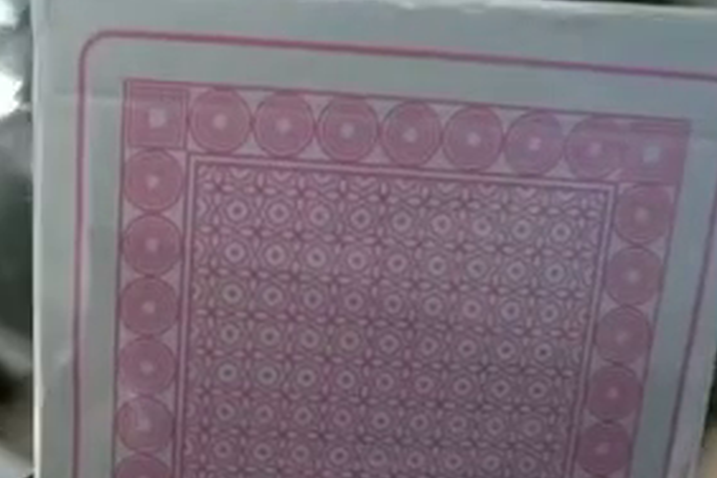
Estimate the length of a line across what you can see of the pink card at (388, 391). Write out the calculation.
Actual size ≈ 6.2 cm
Edge pixels: (41, 391), (705, 391)
Apparent size = 705 − 41 = 664 px
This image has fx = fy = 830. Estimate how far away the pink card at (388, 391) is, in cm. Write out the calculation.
Depth = focal length × actual size ÷ apparent size = 830 × 6.2 ÷ 664 = 7.8 cm
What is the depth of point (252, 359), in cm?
7.6
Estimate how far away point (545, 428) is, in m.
0.078
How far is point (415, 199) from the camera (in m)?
0.073
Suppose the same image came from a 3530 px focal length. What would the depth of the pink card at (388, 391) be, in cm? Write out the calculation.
Depth = focal length × actual size ÷ apparent size = 3530 × 6.2 ÷ 664 = 33.0 cm
